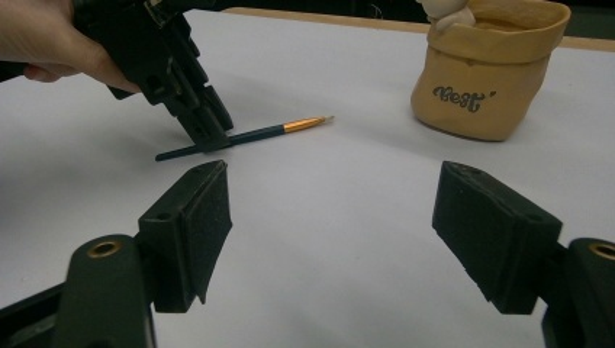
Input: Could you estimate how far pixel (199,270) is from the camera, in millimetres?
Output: 76 millimetres.
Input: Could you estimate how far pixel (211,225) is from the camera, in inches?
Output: 3.4 inches.
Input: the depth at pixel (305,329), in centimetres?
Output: 14.3 centimetres.
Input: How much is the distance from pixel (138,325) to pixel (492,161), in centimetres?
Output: 22.2 centimetres.
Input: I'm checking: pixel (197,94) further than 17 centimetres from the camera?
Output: Yes.
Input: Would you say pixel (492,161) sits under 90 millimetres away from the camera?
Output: No.
